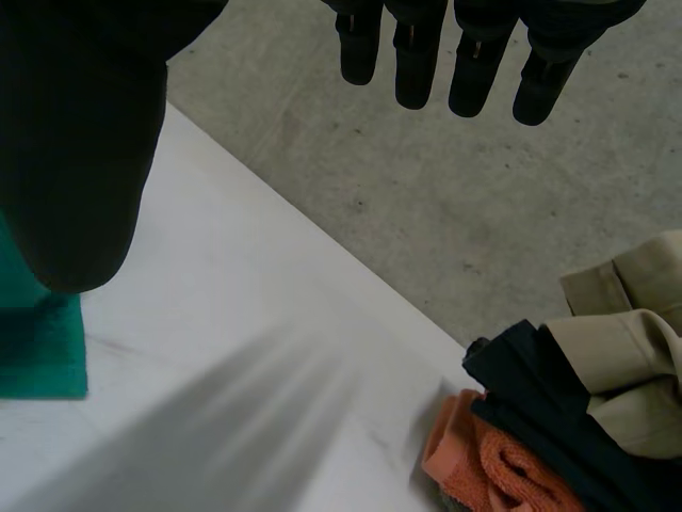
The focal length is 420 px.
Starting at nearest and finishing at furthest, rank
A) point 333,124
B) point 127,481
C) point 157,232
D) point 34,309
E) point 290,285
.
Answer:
point 127,481 < point 34,309 < point 157,232 < point 290,285 < point 333,124

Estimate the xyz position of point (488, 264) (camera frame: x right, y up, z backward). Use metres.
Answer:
(0.237, -0.018, -0.657)

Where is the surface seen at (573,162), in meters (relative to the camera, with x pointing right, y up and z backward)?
(0.342, 0.130, -0.604)

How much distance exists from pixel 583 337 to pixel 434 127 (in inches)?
19.24

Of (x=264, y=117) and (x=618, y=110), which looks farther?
(x=264, y=117)

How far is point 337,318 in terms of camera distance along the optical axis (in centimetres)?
46.2

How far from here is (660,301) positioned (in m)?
0.219

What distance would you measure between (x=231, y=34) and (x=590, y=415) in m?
0.765

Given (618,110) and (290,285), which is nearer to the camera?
(290,285)

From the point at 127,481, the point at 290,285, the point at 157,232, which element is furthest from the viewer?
the point at 290,285

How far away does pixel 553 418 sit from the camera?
0.241 meters

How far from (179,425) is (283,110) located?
60.1cm

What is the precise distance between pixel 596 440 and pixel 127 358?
0.877 ft

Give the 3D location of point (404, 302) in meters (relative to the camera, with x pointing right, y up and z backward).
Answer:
(0.108, -0.080, -0.679)

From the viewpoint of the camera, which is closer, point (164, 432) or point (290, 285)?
point (164, 432)

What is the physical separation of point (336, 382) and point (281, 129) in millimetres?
503

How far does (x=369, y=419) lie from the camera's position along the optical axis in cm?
34.2

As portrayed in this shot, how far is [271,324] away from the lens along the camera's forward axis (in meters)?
0.366

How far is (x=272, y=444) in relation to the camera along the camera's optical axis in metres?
0.258

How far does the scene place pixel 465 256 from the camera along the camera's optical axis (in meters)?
0.667

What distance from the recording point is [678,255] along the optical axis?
21.2 centimetres

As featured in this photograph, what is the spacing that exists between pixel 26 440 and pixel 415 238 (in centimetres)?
58.1

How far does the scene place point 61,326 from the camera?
0.227 metres
